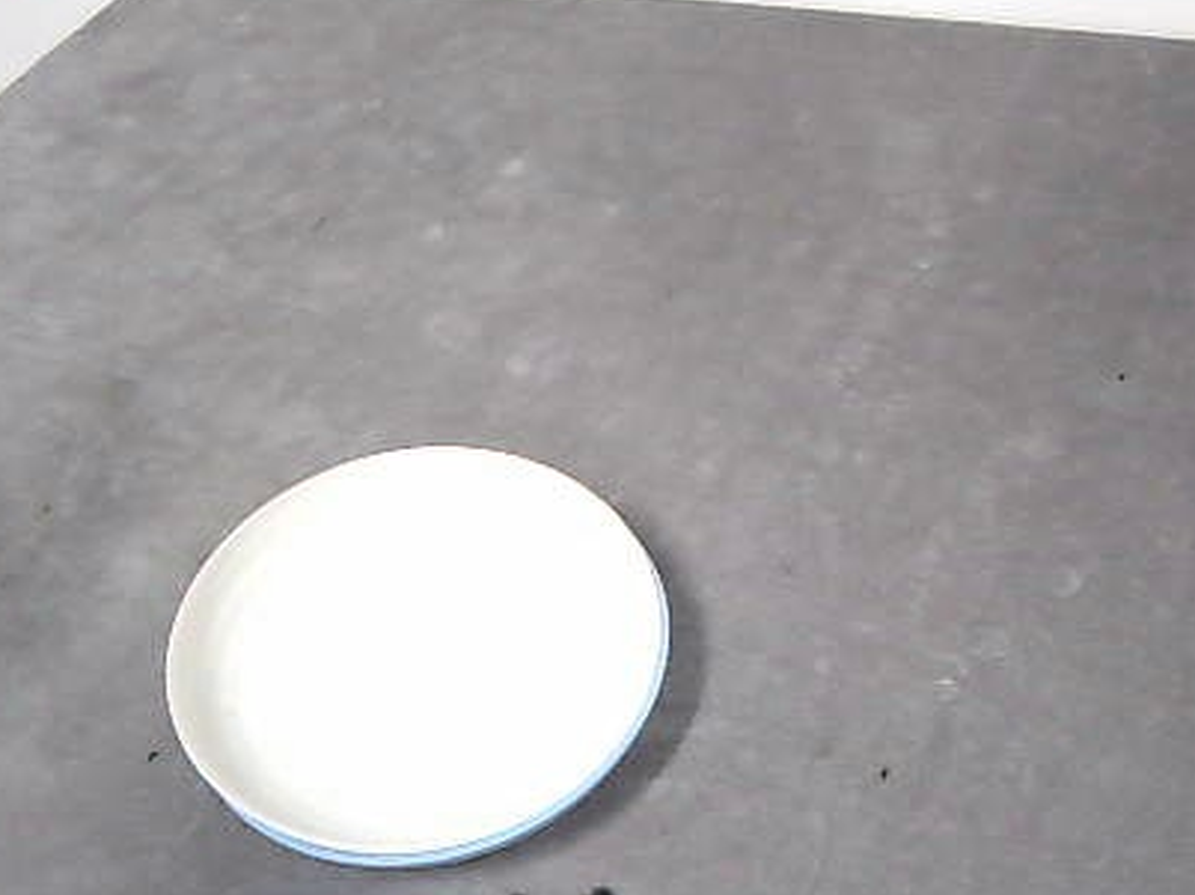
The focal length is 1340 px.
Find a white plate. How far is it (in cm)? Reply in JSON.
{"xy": [420, 646], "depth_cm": 56.1}
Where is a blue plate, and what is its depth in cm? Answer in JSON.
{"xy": [471, 848], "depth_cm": 49.3}
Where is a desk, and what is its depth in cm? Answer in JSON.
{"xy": [1006, 444], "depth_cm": 59.2}
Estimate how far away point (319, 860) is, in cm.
52.1
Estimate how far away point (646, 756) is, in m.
0.523
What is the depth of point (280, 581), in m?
0.595
